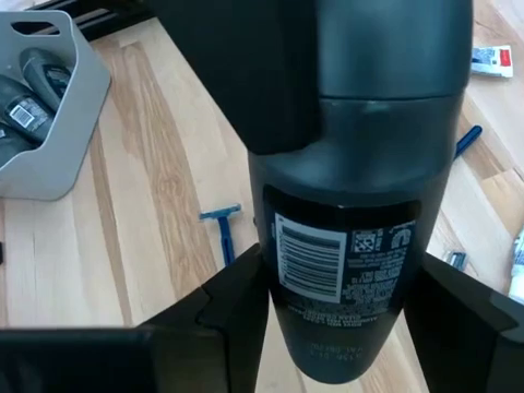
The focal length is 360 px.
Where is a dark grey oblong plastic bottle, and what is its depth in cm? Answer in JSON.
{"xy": [348, 192], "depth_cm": 6.4}
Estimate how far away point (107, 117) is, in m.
0.42
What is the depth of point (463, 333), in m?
0.07
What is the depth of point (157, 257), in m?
0.35
